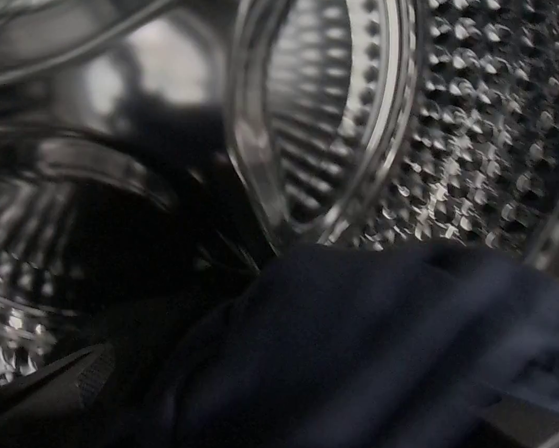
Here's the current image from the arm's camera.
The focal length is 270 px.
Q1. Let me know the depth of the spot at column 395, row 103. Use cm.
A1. 28.2 cm

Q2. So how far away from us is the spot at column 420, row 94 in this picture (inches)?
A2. 10.3 in

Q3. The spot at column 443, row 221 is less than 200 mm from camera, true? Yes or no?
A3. no

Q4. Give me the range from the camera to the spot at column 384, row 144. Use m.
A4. 0.300 m

